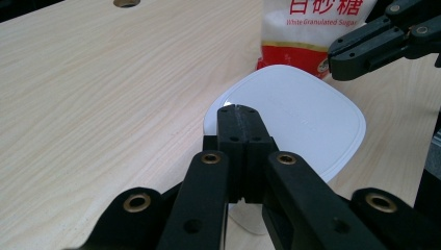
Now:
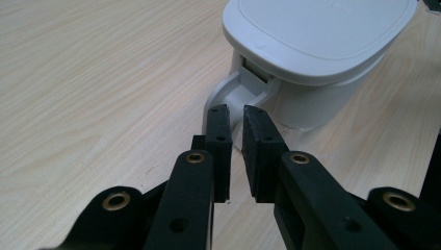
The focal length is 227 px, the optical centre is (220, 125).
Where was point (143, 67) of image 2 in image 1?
[135, 120]
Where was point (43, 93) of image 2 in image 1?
[38, 152]
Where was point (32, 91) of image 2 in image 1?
[28, 150]
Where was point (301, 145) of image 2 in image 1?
hidden
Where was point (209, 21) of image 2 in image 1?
[200, 67]
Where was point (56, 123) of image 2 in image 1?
[51, 185]
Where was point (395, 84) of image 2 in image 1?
[379, 132]
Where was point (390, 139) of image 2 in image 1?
hidden
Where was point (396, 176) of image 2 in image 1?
hidden
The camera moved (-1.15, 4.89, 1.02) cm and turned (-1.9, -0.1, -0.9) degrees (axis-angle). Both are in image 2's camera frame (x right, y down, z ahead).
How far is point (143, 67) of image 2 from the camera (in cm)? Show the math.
In image 1: (135, 120)
Lens distortion: small
With the camera's turn undone = (135, 120) rotated by (1.9, 0.1, 0.9) degrees = (135, 111)
Parallax in y = 111 - 67 = 44 px
Pixels from centre = 111 - 125 = -14 px
Depth = (focal length * move down - pixels from centre * move ahead) / parallax = (227 * 4.89 - (-14) * 1.02) / 44 = (1110.03 - (-14.28)) / 44 = 1124.31 / 44 = 25.6 cm
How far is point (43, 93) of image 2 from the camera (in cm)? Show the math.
In image 1: (38, 152)
Lens distortion: small
With the camera's turn undone = (38, 152) rotated by (1.9, 0.1, 0.9) degrees = (39, 142)
Parallax in y = 142 - 93 = 49 px
Pixels from centre = 142 - 125 = 17 px
Depth = (focal length * move down - pixels from centre * move ahead) / parallax = (227 * 4.89 - 17 * 1.02) / 49 = (1110.03 - 17.34) / 49 = 1092.69 / 49 = 22.3 cm
